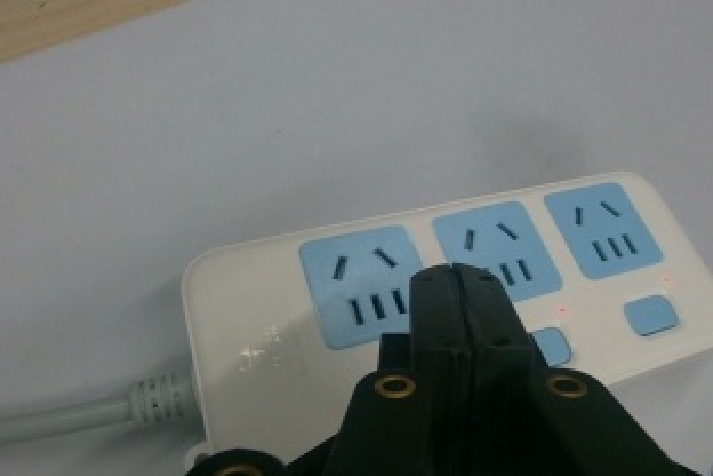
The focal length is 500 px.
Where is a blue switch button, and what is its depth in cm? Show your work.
Location: (652, 316)
Edge pixels: (646, 299), (657, 334)
Size in the image = √((657 - 646)² + (334 - 299)²) = 37 px
Physical size ≈ 1.1 cm
Depth = focal length · physical size / size in the image = 500 · 1.1 / 37 = 14.9 cm
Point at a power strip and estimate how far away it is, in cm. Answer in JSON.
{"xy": [295, 298], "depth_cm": 13.7}
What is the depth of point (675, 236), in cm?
17.5
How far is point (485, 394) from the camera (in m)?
0.08
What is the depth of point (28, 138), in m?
0.18
